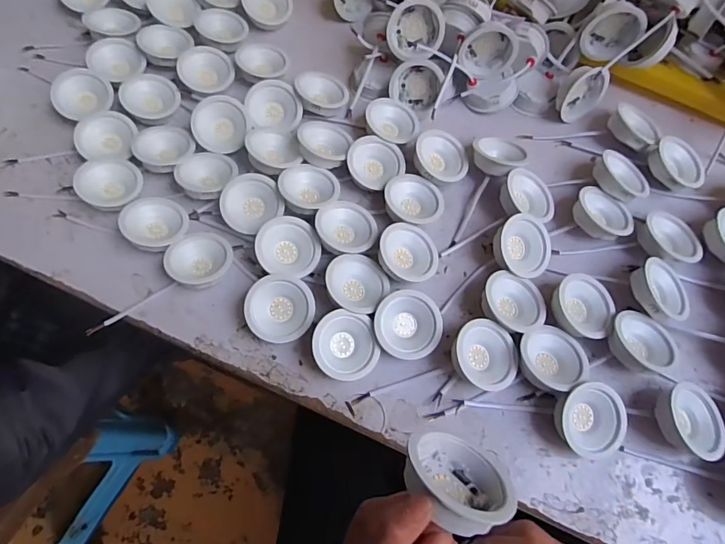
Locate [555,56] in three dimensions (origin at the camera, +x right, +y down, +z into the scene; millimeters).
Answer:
(257, -287, 594)

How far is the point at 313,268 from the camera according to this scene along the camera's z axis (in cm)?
50.7

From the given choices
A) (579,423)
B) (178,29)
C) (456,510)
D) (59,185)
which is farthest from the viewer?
(178,29)

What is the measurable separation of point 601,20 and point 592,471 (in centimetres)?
53.9

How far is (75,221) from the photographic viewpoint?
55.0cm

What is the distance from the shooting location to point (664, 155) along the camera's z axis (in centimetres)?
56.5

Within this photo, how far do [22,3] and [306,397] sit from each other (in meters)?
0.754

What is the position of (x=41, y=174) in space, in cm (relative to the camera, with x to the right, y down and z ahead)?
(-41.2, -12.5, 57.4)

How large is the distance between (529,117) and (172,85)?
49.1cm

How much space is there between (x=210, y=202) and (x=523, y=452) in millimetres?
458

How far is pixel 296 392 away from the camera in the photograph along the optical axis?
1.561 feet

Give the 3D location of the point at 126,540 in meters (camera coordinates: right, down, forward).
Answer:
(-0.587, 0.667, 1.112)

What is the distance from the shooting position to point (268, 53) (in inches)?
24.48

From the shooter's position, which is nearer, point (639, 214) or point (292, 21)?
point (639, 214)

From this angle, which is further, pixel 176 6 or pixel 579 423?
pixel 176 6

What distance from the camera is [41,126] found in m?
0.616

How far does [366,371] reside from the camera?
0.467 m

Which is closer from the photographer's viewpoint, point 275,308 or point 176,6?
point 275,308

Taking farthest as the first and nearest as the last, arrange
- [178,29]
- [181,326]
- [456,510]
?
[178,29] > [181,326] > [456,510]

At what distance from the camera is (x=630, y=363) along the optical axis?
463mm

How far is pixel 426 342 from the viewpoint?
0.477 metres

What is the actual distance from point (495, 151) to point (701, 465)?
40.6 cm

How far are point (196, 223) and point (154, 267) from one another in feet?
0.231
